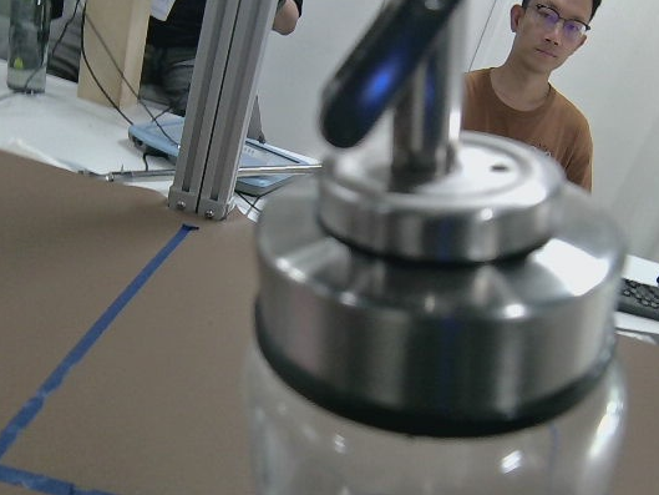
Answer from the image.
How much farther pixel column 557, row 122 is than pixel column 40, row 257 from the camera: 96.5 cm.
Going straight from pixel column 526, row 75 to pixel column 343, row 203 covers 131.6 cm.
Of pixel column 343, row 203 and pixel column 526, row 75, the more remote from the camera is pixel column 526, row 75.
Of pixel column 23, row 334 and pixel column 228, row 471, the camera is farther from pixel column 23, row 334.
